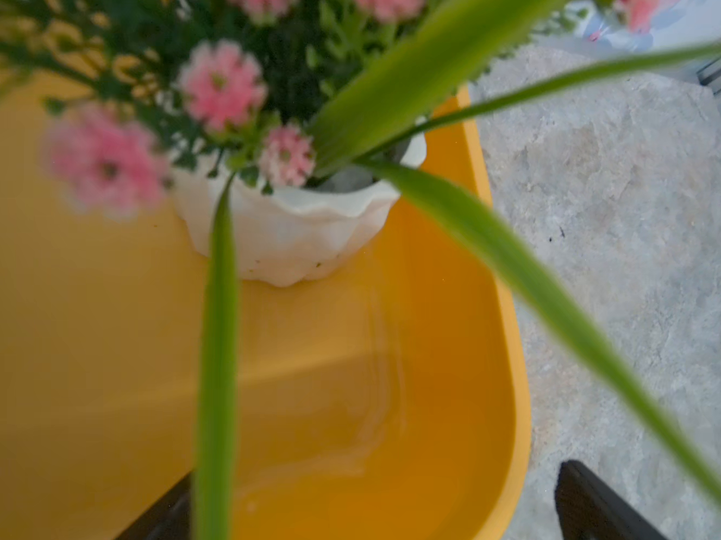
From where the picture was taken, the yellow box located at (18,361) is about 14 centimeters away.
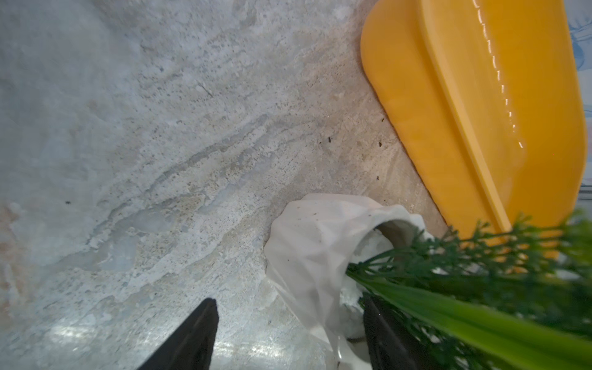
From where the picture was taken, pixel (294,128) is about 17 centimeters away.
